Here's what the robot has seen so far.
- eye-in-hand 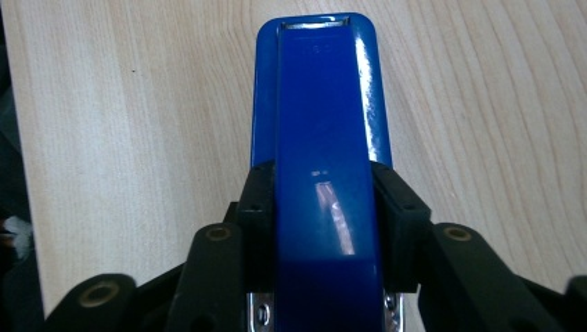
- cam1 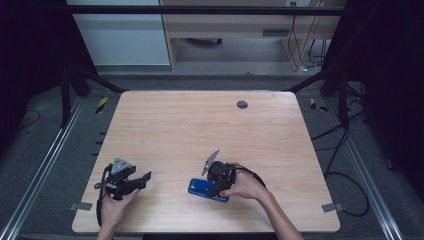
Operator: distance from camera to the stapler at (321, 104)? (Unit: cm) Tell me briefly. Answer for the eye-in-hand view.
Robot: I'd say 8.6 cm.
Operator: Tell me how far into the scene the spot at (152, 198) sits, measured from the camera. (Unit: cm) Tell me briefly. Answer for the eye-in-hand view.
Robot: Looks like 12.9 cm.
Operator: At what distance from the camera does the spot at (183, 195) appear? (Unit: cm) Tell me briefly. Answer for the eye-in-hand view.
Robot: Its depth is about 12.8 cm.
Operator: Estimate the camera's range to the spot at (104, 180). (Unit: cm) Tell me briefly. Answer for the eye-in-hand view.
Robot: About 13.1 cm.
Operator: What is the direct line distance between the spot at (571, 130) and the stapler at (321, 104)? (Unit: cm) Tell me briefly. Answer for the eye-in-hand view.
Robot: Roughly 10.7 cm.
